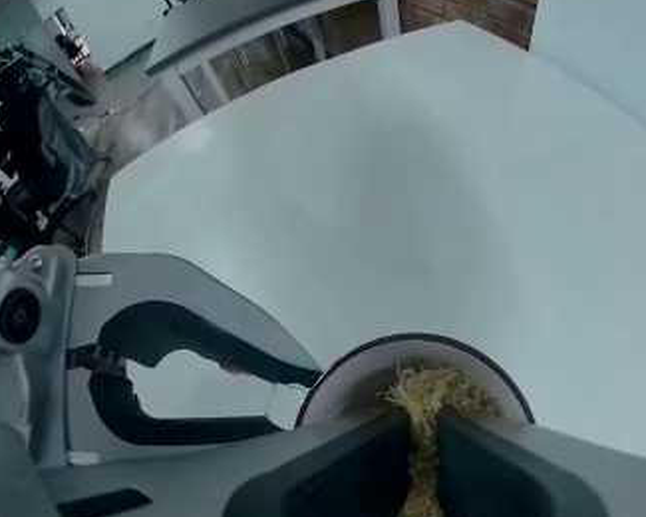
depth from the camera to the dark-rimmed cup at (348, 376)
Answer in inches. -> 4 inches.
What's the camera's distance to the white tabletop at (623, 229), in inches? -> 6 inches.
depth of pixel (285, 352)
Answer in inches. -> 5 inches.
